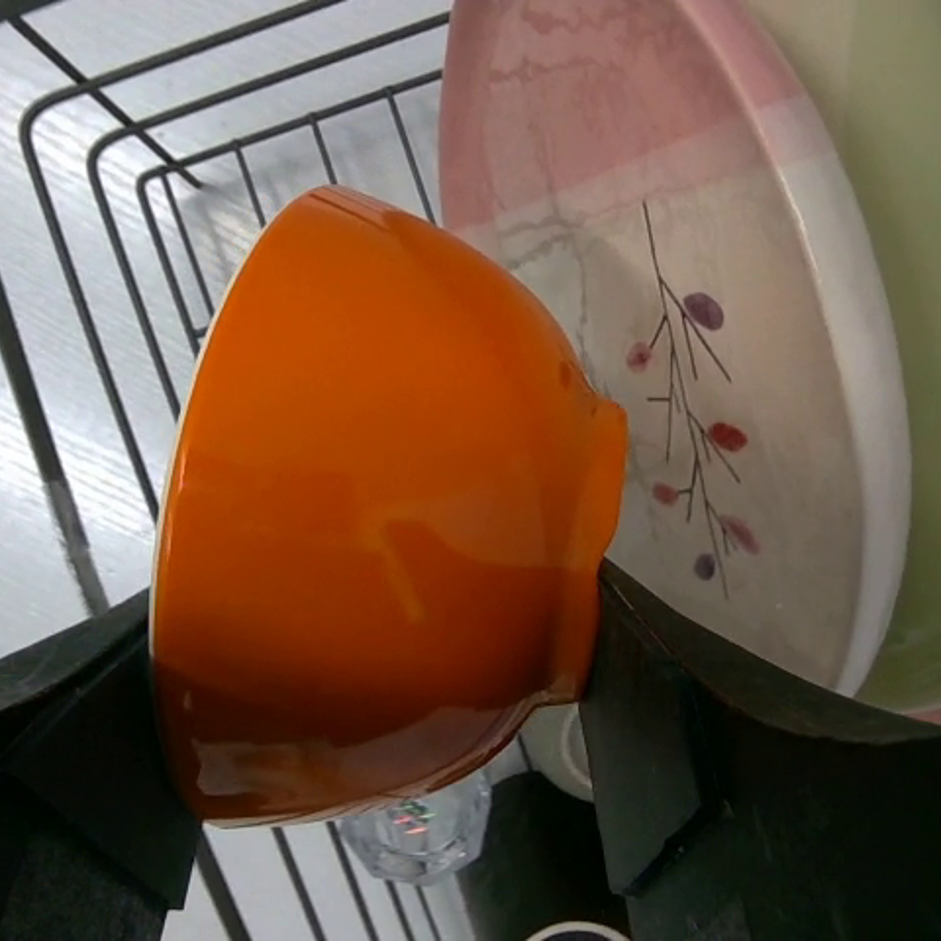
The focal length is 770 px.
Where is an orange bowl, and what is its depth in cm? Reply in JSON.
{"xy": [396, 479], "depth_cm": 9.9}
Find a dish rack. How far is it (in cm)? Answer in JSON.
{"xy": [169, 157], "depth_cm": 29.6}
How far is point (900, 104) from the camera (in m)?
0.129
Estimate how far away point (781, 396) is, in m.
0.135
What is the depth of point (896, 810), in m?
0.047
